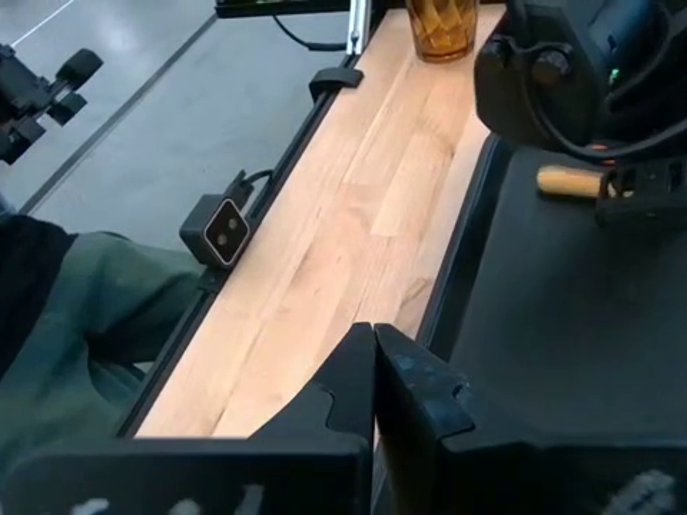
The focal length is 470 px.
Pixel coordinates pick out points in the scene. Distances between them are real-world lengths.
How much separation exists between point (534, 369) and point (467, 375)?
4.1 centimetres

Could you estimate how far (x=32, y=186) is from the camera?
2.035 m

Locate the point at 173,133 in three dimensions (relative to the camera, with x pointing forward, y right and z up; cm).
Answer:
(205.5, -76.0, 55.4)

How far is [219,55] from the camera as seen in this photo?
2.451m

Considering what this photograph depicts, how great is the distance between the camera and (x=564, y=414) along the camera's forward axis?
10.70 inches

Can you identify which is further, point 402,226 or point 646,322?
point 402,226

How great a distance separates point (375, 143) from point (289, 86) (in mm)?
1773

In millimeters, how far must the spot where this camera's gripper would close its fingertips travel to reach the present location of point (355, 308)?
242

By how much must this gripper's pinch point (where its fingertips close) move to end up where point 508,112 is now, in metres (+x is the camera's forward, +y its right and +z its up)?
(0.116, 0.072, 0.089)

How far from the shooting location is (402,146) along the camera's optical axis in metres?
0.451

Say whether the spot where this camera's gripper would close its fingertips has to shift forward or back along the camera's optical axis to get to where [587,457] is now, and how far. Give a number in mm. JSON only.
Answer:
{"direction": "back", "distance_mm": 75}

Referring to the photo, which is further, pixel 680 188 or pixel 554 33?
pixel 680 188

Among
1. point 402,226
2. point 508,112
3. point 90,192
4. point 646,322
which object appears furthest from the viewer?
point 90,192

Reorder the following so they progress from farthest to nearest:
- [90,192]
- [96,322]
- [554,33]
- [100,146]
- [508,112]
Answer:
[100,146], [90,192], [96,322], [508,112], [554,33]

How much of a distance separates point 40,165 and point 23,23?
162.1cm

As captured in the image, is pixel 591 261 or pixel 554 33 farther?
pixel 591 261

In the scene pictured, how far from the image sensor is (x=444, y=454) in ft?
0.185

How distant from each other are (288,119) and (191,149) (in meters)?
0.432

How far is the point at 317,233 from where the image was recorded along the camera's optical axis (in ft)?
1.330

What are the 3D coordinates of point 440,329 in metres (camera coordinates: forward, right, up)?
(0.313, 0.065, -0.049)

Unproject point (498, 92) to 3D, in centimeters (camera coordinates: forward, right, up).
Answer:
(22.0, 7.3, 7.8)

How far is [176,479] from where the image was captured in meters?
0.034

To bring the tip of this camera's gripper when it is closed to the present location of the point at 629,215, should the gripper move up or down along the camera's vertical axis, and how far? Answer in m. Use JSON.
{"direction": "up", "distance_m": 0.043}

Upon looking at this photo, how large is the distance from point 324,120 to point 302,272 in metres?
0.202

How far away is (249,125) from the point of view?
1.965 meters

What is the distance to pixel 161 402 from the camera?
0.336 metres

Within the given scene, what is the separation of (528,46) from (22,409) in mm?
678
